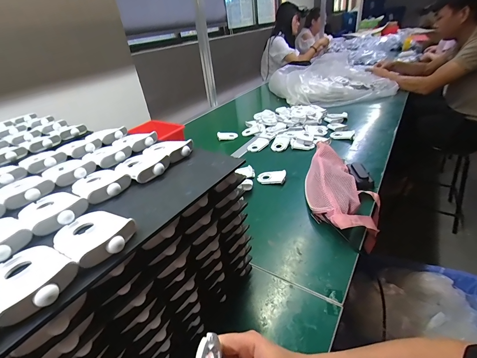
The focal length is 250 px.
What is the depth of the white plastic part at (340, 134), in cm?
96.3
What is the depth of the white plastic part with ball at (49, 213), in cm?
29.8
